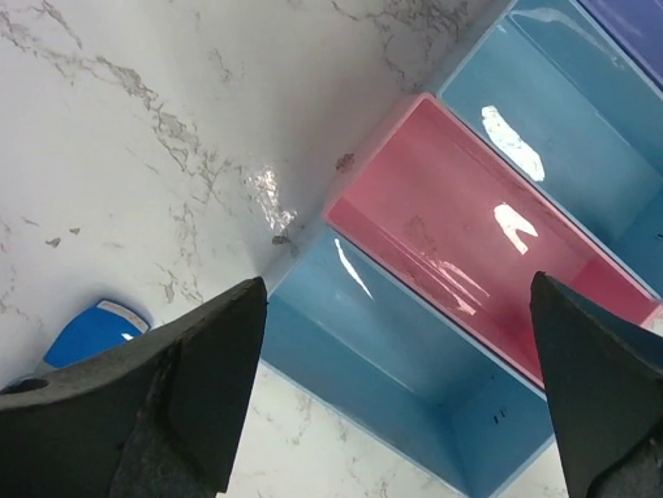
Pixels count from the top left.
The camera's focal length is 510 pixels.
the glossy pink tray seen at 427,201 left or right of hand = right
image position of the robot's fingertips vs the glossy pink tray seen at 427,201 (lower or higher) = lower
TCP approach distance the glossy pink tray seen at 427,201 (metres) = 0.128
